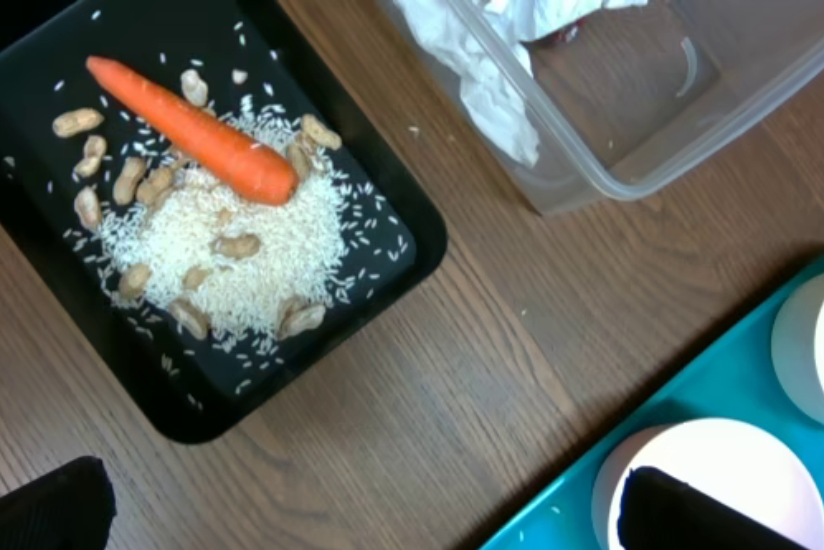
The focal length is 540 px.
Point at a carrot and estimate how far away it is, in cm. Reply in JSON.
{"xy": [251, 167], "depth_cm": 28.7}
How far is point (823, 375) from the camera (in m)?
0.290
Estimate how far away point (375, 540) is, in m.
0.316
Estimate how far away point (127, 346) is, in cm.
30.2
